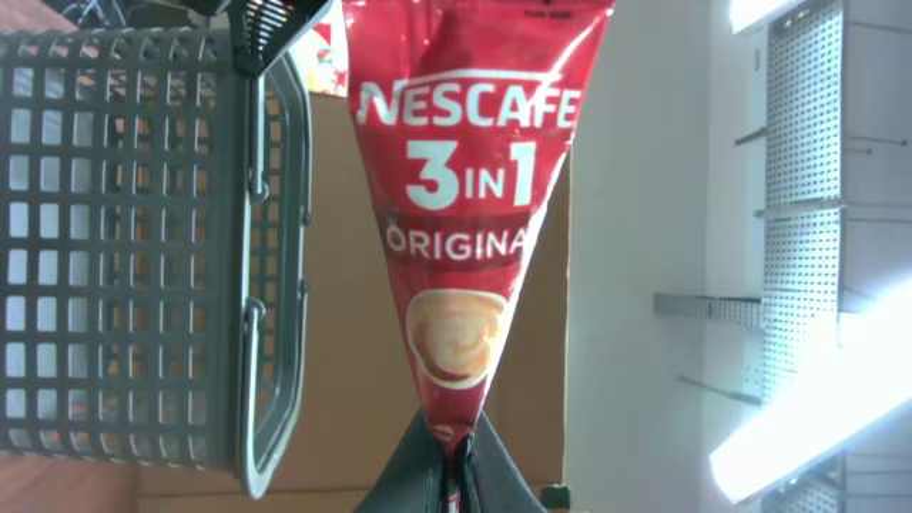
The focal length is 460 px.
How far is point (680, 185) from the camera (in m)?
3.163
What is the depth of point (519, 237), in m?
0.066
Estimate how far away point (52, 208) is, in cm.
35.4
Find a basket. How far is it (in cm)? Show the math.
Pixel: (153, 287)
Endpoints: (154, 30), (154, 463)
Size in the image = 463 - 30 = 433 px
Actual size ≈ 33.6 cm
Depth = focal length × actual size / size in the image = 460 × 33.6 / 433 = 35.7 cm
